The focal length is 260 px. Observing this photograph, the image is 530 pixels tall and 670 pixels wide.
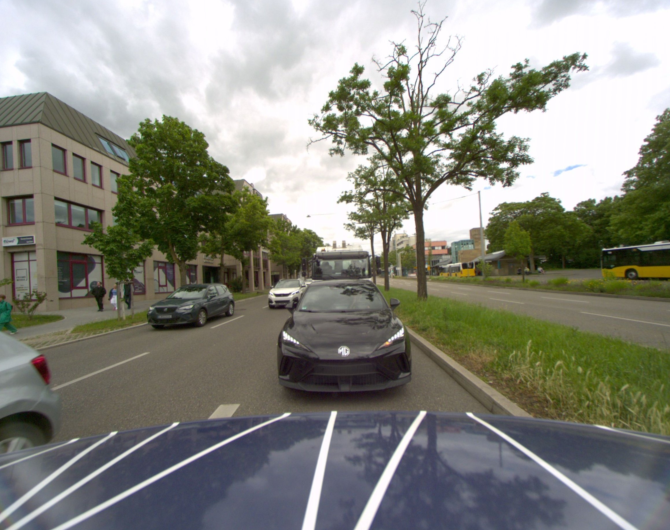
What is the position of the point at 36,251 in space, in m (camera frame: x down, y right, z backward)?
(-0.77, -17.45, -15.48)

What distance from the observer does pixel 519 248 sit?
75.7 ft

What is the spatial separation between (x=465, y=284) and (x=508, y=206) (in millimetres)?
21821

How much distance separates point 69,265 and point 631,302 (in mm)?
31621

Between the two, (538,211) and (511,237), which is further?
(538,211)

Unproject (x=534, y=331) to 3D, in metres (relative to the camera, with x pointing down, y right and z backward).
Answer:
(1.55, 4.62, -6.03)

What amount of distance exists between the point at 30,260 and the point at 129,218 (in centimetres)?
1062

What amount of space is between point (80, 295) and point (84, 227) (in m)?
4.72

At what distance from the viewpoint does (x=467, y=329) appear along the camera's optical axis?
6304 millimetres

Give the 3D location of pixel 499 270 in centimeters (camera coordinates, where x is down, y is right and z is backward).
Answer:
(113, 2890, -4626)

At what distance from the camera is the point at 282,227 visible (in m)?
49.6

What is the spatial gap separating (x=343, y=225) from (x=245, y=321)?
12.9 meters

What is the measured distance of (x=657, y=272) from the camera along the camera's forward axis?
2019 centimetres

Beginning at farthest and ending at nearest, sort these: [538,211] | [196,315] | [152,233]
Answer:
[538,211] > [152,233] > [196,315]

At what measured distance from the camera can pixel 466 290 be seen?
23210 millimetres

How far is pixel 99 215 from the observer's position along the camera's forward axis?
1924cm

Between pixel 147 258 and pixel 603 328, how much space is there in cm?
1684

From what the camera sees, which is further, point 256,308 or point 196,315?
point 256,308

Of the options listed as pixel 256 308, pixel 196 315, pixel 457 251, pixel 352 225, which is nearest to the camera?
pixel 196 315

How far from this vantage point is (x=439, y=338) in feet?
19.4

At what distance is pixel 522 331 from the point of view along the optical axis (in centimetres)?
597

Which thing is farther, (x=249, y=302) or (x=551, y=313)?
(x=249, y=302)

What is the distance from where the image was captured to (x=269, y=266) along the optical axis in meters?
44.7
